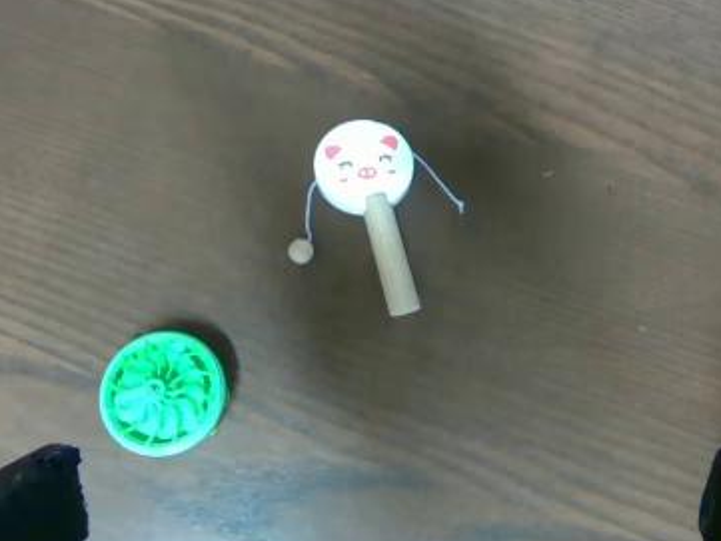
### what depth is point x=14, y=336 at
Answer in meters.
0.31

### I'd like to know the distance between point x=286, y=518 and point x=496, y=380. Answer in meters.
0.11

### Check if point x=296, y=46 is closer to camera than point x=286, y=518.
no

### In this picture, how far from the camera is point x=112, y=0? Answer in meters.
0.35

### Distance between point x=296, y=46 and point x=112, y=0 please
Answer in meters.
0.10

